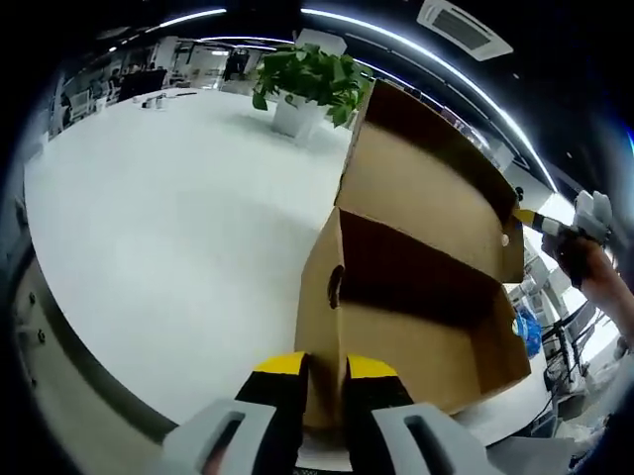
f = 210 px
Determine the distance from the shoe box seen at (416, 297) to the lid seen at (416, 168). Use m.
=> 0.159
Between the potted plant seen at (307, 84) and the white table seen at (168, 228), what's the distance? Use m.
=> 0.435
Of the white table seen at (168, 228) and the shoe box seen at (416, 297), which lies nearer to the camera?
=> white table
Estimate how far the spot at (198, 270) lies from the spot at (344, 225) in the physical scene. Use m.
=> 0.144
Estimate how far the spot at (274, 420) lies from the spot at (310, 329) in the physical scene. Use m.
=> 0.086
